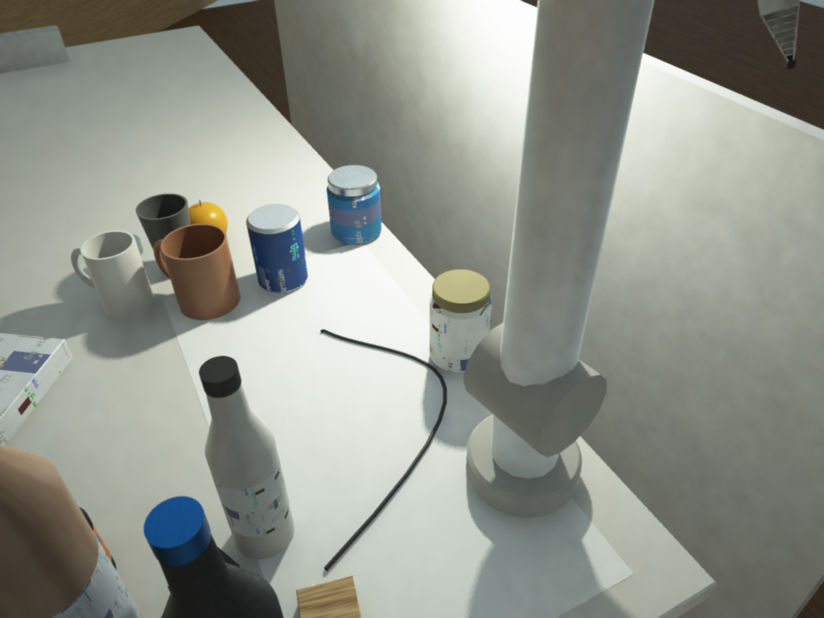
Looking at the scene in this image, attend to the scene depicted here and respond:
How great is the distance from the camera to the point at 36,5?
3.410m

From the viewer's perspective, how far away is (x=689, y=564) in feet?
2.094

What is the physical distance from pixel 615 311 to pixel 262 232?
53.3cm

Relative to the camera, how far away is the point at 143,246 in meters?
1.066

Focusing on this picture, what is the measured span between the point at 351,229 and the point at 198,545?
73.7 cm

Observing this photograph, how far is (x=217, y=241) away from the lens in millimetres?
933

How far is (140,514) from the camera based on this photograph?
0.690m

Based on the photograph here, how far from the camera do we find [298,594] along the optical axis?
59.7 cm

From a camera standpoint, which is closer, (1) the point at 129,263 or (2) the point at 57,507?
(2) the point at 57,507

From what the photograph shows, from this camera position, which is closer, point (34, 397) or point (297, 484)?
point (297, 484)

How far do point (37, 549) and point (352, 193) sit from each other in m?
0.680

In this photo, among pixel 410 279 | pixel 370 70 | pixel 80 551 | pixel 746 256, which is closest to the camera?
pixel 80 551

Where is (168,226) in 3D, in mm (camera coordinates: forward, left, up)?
(939, 342, 116)

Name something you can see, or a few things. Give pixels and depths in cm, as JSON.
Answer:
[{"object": "can", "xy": [278, 247], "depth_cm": 91.3}]

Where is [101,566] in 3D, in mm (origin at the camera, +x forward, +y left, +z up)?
(490, 227, -189)

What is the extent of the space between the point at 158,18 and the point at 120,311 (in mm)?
4022

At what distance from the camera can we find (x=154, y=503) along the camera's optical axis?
2.296 ft

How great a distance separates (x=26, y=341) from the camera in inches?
33.33
